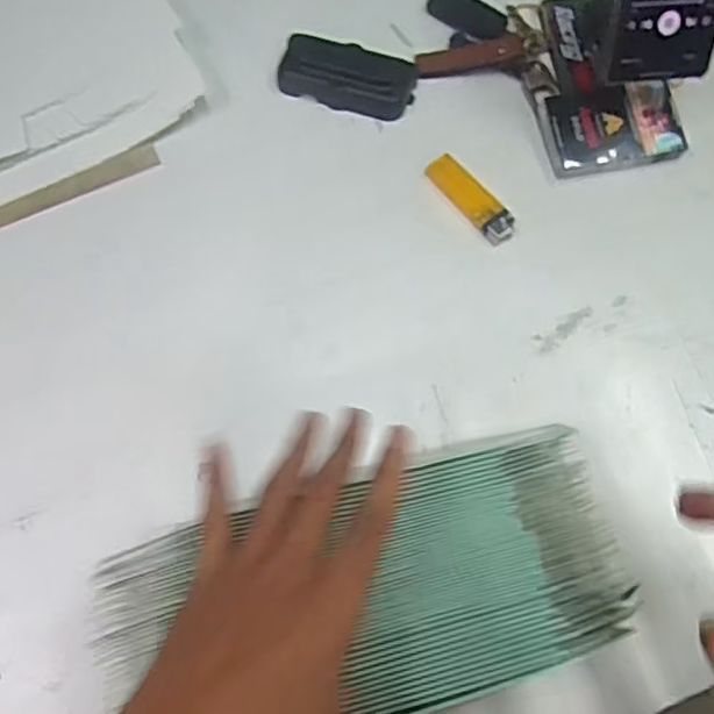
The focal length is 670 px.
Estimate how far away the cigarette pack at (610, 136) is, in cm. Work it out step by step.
Edges: (542, 139), (679, 117)
Real size: about 10.6 cm
Size in the image = sqrt((679 - 542)^2 + (139 - 117)^2) = 139 px
Distance from the camera = focal length * real size / size in the image = 670 * 10.6 / 139 = 51.1 cm
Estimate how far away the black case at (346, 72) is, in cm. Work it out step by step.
Edges: (282, 56), (414, 97)
Real size: about 10.9 cm
Size in the image = sqrt((414 - 282)^2 + (97 - 56)^2) = 138 px
Distance from the camera = focal length * real size / size in the image = 670 * 10.9 / 138 = 52.9 cm
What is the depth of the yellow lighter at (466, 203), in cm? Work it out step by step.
Edges: (433, 160), (510, 237)
Real size: about 8.1 cm
Size in the image = sqrt((510 - 433)^2 + (237 - 160)^2) = 109 px
Distance from the camera = focal length * real size / size in the image = 670 * 8.1 / 109 = 49.8 cm
